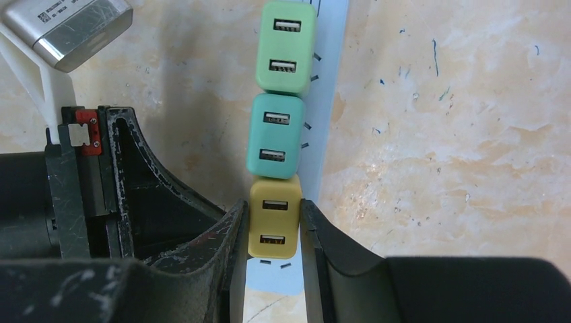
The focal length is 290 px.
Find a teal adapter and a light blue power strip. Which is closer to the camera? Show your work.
Teal adapter: at (278, 110), depth ≈ 13.6 cm
Light blue power strip: at (276, 277), depth ≈ 20.4 cm
Depths: 13.6 < 20.4
Answer: teal adapter
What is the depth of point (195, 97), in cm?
21.2
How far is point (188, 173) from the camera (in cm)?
22.2
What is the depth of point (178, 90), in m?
0.212
